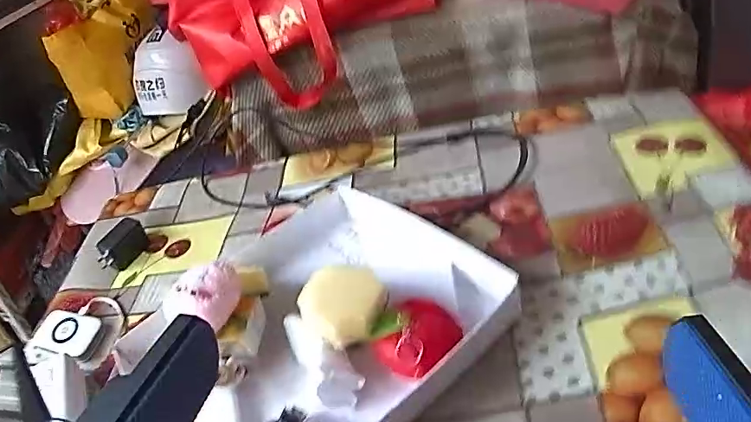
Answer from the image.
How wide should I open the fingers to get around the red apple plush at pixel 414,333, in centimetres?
~6.2 cm

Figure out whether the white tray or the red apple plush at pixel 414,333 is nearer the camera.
the red apple plush

